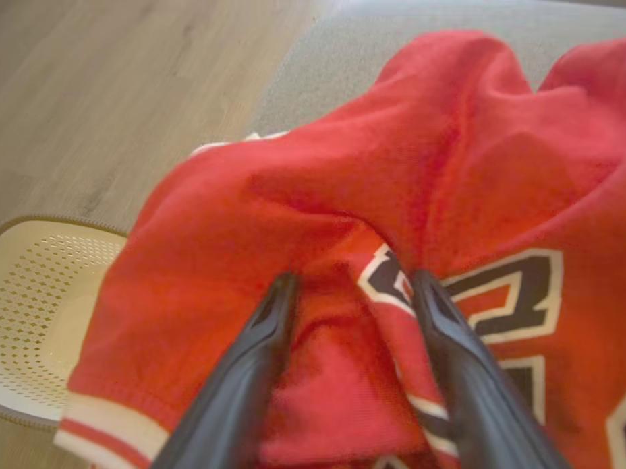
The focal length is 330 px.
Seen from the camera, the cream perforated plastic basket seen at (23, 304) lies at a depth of 22.2 in.
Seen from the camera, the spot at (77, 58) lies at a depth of 36.9 in.
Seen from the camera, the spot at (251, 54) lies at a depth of 32.6 in.
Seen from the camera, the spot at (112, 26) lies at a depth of 38.2 in.
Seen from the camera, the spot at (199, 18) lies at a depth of 36.1 in.
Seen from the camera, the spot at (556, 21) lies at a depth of 7.0 in.
